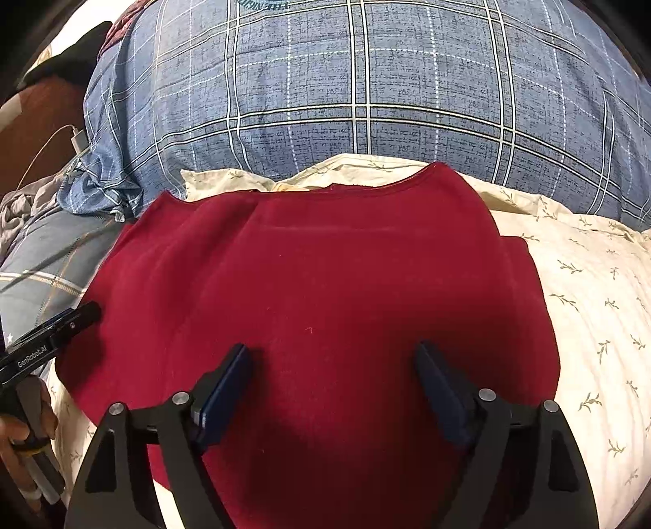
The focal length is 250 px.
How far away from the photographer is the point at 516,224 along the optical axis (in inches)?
7.22

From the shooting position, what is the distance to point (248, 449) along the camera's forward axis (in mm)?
85

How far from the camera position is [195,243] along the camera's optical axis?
16.7 centimetres

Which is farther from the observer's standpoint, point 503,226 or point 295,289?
point 503,226

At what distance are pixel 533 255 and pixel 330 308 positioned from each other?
0.17 m

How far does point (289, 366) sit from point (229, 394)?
3.3cm

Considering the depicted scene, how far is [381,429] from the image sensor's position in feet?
0.28

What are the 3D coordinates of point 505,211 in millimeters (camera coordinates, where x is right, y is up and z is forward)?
(178, 66, 201)

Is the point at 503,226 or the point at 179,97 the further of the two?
the point at 179,97

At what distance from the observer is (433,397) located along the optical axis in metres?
0.08

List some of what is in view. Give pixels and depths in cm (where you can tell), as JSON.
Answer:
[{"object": "cream pillow", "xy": [589, 309]}, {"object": "blue plaid duvet", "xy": [365, 101], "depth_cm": 20.5}, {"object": "soft red garment", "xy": [317, 293], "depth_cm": 13.2}]

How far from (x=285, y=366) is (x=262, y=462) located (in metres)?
0.05

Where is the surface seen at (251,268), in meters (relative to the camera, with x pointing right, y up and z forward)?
(-0.048, 0.005, 0.150)

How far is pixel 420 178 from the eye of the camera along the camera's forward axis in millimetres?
180

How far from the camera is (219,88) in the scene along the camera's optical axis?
22.4cm

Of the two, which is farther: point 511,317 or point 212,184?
point 212,184

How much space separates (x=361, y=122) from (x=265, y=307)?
20.4 centimetres
